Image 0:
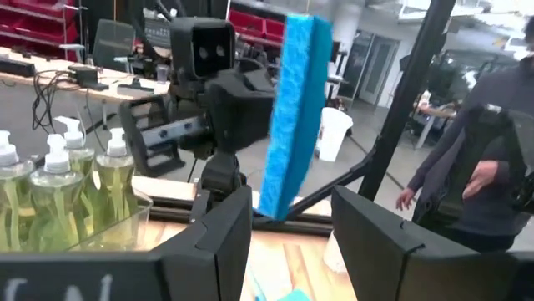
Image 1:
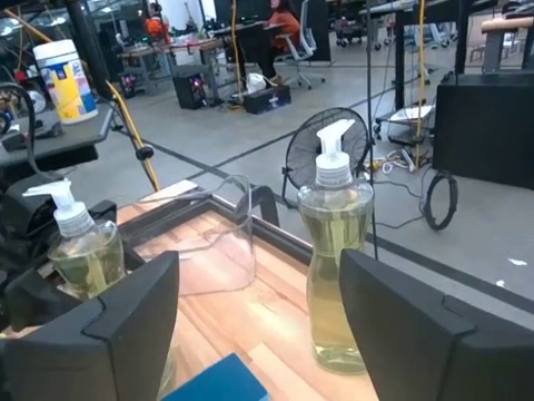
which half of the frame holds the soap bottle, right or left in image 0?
left

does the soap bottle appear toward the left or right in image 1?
left

